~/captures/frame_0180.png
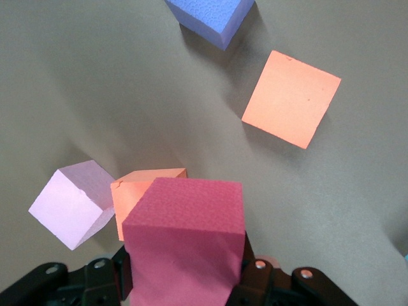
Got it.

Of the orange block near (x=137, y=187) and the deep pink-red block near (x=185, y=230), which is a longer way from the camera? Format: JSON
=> {"result": "orange block"}
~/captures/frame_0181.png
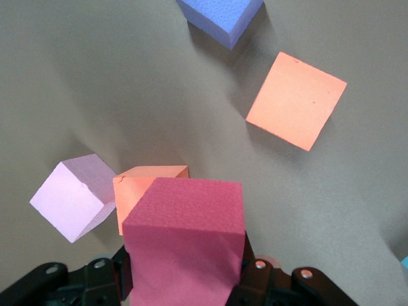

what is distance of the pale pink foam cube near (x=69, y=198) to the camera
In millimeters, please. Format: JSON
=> {"result_mm": 244}
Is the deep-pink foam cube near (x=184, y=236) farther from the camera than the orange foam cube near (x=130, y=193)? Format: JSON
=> {"result": false}
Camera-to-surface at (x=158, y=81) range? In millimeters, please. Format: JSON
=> {"result_mm": 274}
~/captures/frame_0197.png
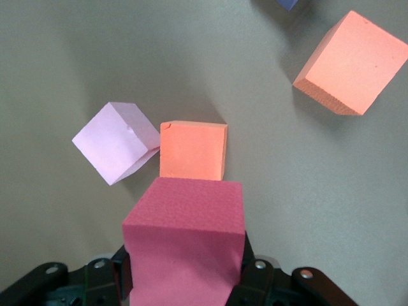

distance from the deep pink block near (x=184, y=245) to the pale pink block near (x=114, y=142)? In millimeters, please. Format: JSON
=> {"result_mm": 162}
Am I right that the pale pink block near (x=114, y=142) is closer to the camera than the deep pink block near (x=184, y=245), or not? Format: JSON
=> {"result": false}
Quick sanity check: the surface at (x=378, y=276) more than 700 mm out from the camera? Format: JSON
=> {"result": false}
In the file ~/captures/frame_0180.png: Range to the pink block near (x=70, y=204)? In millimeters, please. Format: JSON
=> {"result_mm": 242}
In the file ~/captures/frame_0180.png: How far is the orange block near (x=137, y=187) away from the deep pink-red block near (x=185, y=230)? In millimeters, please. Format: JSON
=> {"result_mm": 128}
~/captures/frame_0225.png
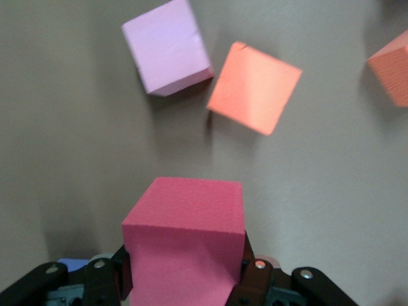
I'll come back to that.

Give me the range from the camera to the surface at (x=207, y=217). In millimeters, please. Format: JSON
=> {"result_mm": 125}
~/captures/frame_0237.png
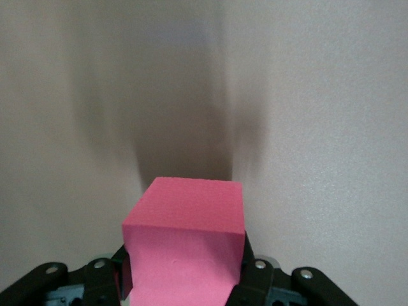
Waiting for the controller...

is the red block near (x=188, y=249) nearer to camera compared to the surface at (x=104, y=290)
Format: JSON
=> {"result": false}
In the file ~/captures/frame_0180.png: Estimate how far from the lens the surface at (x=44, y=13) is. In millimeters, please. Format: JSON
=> {"result_mm": 279}
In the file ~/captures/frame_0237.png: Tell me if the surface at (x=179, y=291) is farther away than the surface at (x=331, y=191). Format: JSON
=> {"result": false}
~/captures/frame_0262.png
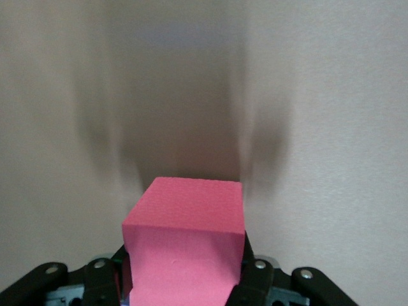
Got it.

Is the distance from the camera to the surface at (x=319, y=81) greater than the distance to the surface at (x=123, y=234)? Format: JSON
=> {"result": true}
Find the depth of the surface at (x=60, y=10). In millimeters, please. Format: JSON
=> {"result_mm": 164}
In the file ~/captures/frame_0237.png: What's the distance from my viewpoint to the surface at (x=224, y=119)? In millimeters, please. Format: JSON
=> {"result_mm": 181}
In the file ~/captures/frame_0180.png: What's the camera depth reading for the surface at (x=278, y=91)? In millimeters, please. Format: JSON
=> {"result_mm": 201}
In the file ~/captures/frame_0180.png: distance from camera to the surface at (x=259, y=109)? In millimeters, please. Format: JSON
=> {"result_mm": 205}
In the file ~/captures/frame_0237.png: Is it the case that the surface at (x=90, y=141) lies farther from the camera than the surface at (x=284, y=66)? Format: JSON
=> {"result": true}
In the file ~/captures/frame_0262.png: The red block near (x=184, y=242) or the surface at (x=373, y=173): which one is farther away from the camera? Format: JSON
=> {"result": "surface at (x=373, y=173)"}
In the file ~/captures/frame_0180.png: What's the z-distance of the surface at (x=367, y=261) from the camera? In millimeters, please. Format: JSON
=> {"result_mm": 270}
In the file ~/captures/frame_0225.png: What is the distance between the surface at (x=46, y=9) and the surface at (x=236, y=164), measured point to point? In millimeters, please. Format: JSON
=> {"result_mm": 271}
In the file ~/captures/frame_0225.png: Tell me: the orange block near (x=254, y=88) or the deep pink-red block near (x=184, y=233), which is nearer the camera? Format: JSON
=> {"result": "deep pink-red block"}
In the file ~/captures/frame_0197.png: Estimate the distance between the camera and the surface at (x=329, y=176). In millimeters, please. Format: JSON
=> {"result_mm": 279}
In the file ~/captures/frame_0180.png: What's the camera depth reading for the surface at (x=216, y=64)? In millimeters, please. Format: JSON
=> {"result_mm": 262}
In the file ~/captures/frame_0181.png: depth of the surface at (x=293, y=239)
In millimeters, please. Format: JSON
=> {"result_mm": 279}
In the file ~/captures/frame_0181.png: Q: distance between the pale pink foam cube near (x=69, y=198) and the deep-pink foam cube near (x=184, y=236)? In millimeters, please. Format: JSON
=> {"result_mm": 179}
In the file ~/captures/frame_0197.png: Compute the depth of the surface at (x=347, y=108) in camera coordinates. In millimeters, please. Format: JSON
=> {"result_mm": 219}
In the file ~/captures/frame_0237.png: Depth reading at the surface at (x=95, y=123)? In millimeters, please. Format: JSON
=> {"result_mm": 201}
